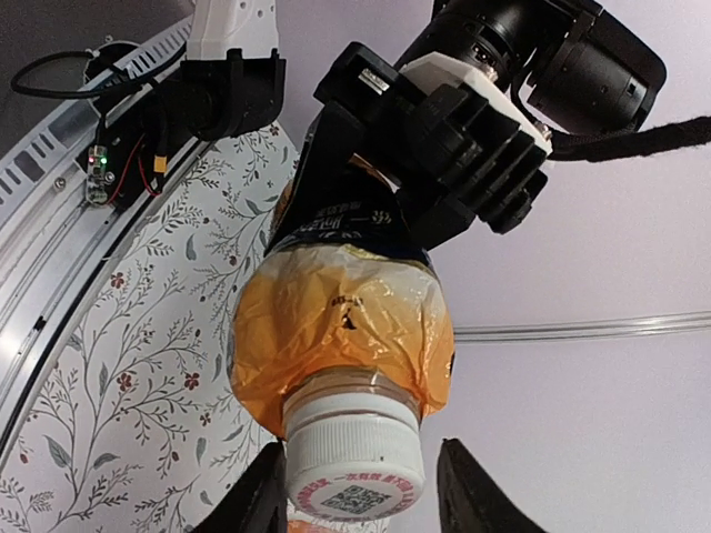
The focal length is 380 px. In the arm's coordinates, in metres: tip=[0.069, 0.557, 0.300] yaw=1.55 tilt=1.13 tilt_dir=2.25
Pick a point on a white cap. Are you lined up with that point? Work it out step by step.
White cap: pixel (353, 454)
Spot straight below the gripper: (66, 367)
Error right in the picture ≈ -0.028 m (as if seen from straight overhead; perspective puts the point's pixel right of the landing spot)
Error up in the picture ≈ 0.011 m (as if seen from straight overhead; perspective puts the point's pixel below the landing spot)
Picture right, in the arm's axes = (cos(yaw), sin(yaw)) = (cos(1.55), sin(1.55)) = (0.021, 1.000)
Picture up, in the arm's axes = (-sin(yaw), cos(yaw)) = (-1.000, 0.021)
Move = error right × picture right + error up × picture up = -0.028 × (0.021, 1.000) + 0.011 × (-1.000, 0.021) = (-0.012, -0.028) m
Target = tip + move = (0.069, 0.557) + (-0.012, -0.028) = (0.057, 0.529) m
Distance to move = √((-0.012)² + (-0.028)²) = 0.030 m
Lined up (within 0.02 m)? 0.030 ≥ 0.02, so no
